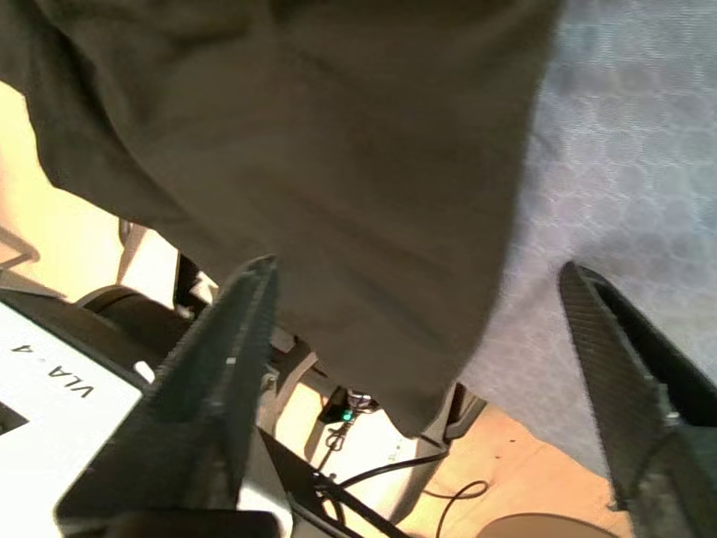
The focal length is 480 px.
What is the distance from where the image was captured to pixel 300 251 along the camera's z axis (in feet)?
0.548

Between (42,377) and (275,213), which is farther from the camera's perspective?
(42,377)

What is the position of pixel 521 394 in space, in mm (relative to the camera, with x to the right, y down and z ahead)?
(56, 43, 163)

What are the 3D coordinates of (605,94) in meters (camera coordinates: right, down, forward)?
(0.058, -0.041, 0.110)

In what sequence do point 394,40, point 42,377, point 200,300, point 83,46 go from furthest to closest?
point 200,300 → point 42,377 → point 83,46 → point 394,40

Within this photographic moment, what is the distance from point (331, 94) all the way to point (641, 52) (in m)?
0.075

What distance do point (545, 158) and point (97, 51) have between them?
139mm

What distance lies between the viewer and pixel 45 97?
176mm

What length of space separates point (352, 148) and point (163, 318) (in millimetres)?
369

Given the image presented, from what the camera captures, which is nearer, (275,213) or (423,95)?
(423,95)

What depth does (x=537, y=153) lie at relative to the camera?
122mm

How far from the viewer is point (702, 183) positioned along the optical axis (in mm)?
108

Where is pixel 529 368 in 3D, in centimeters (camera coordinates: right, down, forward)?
(5.6, 3.2, 15.5)

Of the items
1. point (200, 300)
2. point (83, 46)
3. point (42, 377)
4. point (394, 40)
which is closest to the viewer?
point (394, 40)

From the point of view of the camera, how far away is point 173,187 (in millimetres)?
183

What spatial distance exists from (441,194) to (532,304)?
45 millimetres

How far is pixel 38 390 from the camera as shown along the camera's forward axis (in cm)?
30.1

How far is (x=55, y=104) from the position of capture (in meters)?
0.178

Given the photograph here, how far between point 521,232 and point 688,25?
5.9cm

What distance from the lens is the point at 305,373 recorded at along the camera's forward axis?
766 mm

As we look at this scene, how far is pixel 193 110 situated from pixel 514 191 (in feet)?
0.345

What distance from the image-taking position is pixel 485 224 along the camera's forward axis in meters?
0.131
